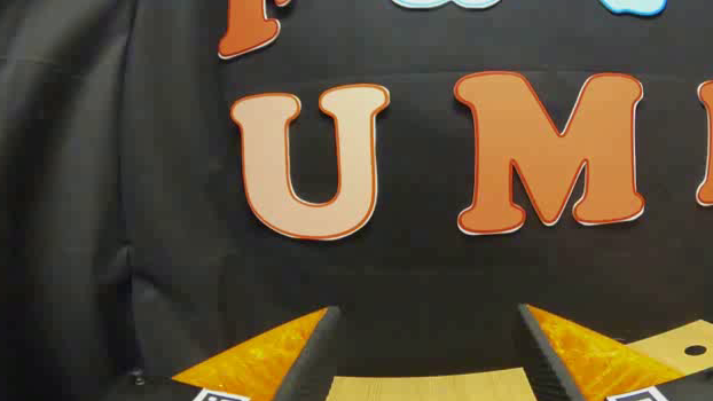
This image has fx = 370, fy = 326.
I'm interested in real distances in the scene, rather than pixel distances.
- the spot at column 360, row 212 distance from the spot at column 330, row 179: 9cm
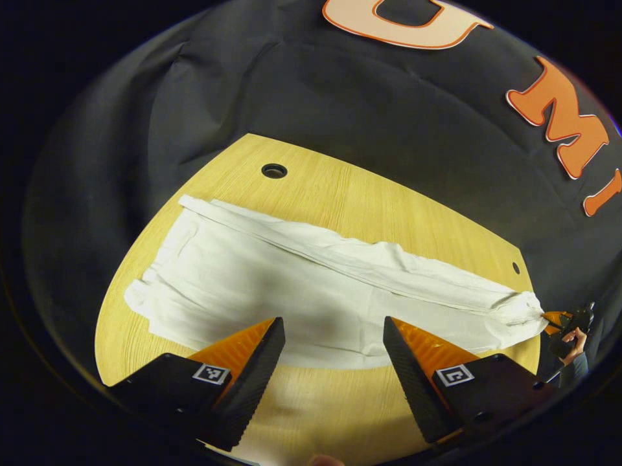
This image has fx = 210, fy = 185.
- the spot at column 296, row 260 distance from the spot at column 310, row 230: 7cm
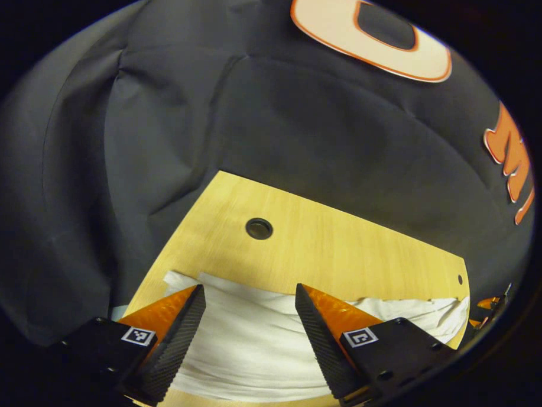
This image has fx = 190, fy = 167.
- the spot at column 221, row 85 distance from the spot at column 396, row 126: 32cm
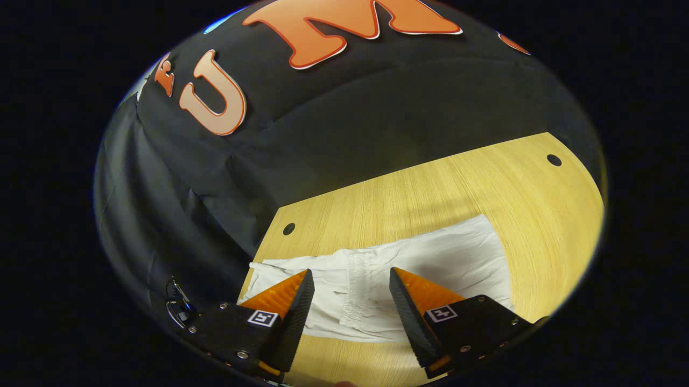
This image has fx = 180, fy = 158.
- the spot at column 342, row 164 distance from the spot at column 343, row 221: 18cm
